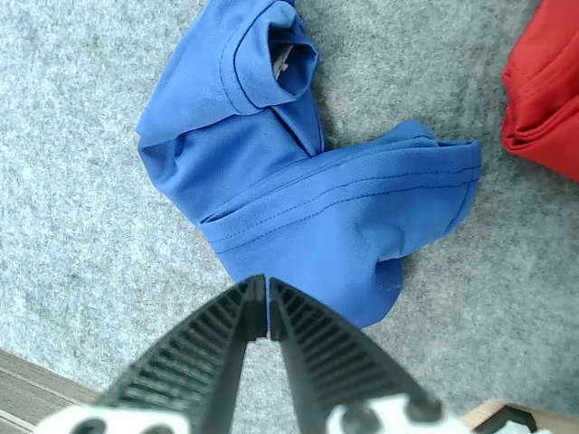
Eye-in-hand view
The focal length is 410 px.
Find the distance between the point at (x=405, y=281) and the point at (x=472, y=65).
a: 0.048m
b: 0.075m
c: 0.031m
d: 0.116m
d
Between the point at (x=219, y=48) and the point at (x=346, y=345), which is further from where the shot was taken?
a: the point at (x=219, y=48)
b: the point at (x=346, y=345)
a
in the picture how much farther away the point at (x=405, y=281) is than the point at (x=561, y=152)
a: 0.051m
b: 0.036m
a
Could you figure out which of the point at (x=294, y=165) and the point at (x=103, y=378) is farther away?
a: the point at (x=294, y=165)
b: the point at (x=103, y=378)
b
